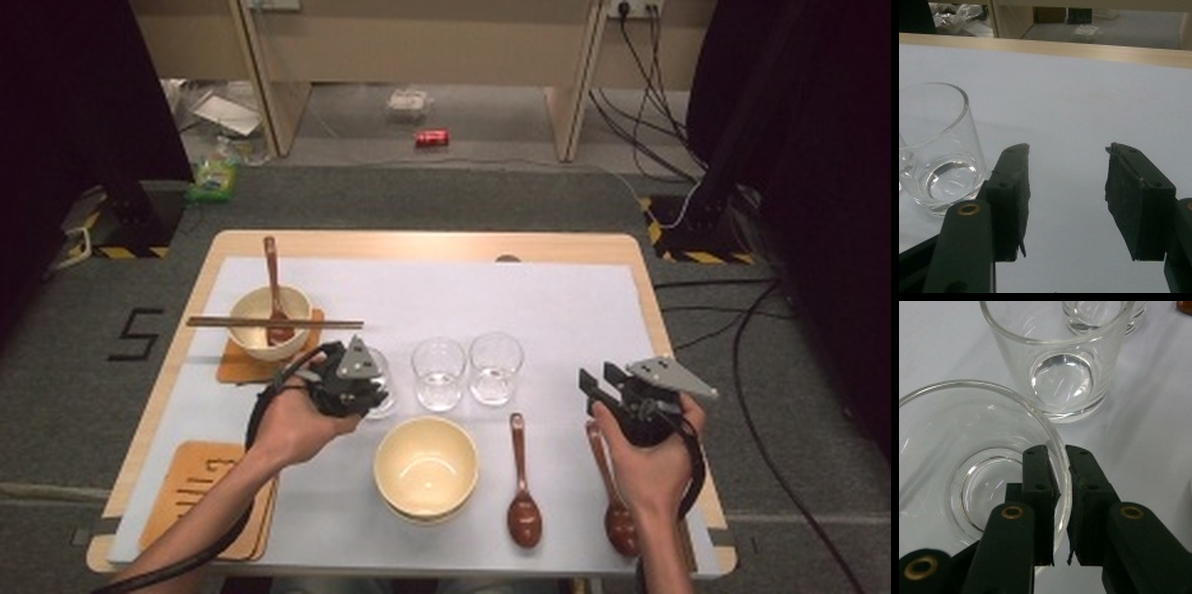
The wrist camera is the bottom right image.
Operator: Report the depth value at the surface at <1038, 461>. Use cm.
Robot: Measured from the camera, the surface at <1038, 461> is 9.8 cm away.
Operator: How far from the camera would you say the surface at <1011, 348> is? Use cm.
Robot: In camera coordinates, the surface at <1011, 348> has a depth of 12.5 cm.
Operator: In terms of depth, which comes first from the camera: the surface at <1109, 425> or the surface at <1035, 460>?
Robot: Depth-wise, of the surface at <1109, 425> and the surface at <1035, 460>, the nearer is the surface at <1035, 460>.
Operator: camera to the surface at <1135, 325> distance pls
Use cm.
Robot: The depth of the surface at <1135, 325> is 21.7 cm.
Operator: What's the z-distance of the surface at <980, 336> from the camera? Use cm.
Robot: From the viewpoint of this photo, the surface at <980, 336> is 23.3 cm away.
